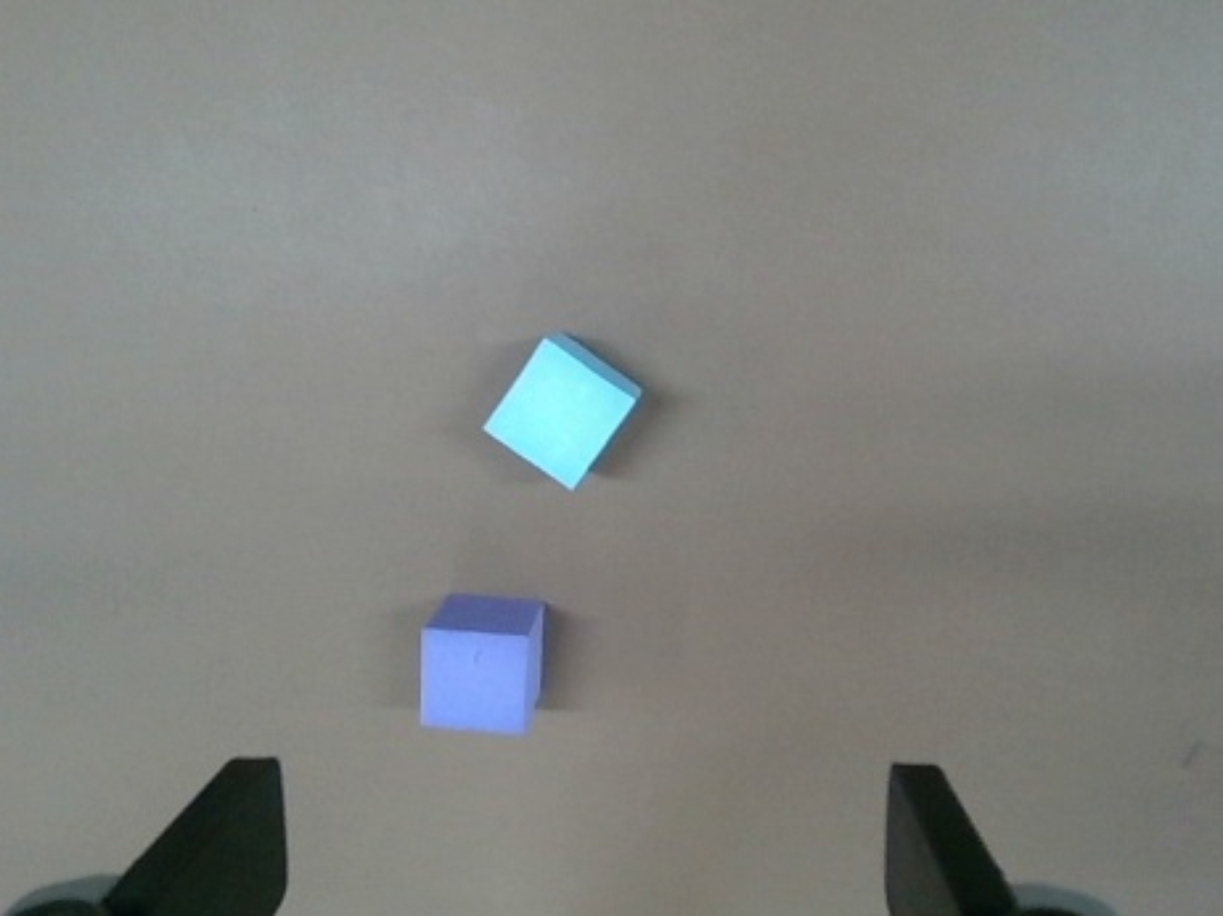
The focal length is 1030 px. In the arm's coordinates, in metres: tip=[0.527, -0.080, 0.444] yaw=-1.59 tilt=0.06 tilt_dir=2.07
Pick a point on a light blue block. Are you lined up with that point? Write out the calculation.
Light blue block: at (567, 403)
Going straight down, the gripper lands at: (674, 449)
Offset right in the image ~ -0.055 m
Offset up in the image ~ 0.033 m
Image right, in the arm's axes = (cos(yaw), sin(yaw)) = (cos(-1.59), sin(-1.59)) = (-0.019, -1.000)
Image up, in the arm's axes = (-sin(yaw), cos(yaw)) = (1.000, -0.019)
Move = offset right * image right + offset up * image up = -0.055 * (-0.019, -1.000) + 0.033 * (1.000, -0.019) = (0.034, 0.054) m
New position = tip + move = (0.527, -0.080) + (0.034, 0.054) = (0.561, -0.026) m
Length of the move = sqrt(0.034**2 + 0.054**2) = 0.064 m
Lined up (within 0.02 m)? 0.064 >= 0.02, so no
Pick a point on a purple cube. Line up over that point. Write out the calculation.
Purple cube: at (477, 636)
Going straight down, the gripper lands at: (674, 449)
Offset right in the image ~ -0.110 m
Offset up in the image ~ -0.097 m
Image right, in the arm's axes = (cos(yaw), sin(yaw)) = (cos(-1.59), sin(-1.59)) = (-0.019, -1.000)
Image up, in the arm's axes = (-sin(yaw), cos(yaw)) = (1.000, -0.019)
Move = offset right * image right + offset up * image up = -0.110 * (-0.019, -1.000) + (-0.097) * (1.000, -0.019) = (-0.095, 0.112) m
New position = tip + move = (0.527, -0.080) + (-0.095, 0.112) = (0.432, 0.032) m
Length of the move = sqrt((-0.095)**2 + 0.112**2) = 0.147 m
Already lined up (within 0.02 m)? 0.147 >= 0.02, so no
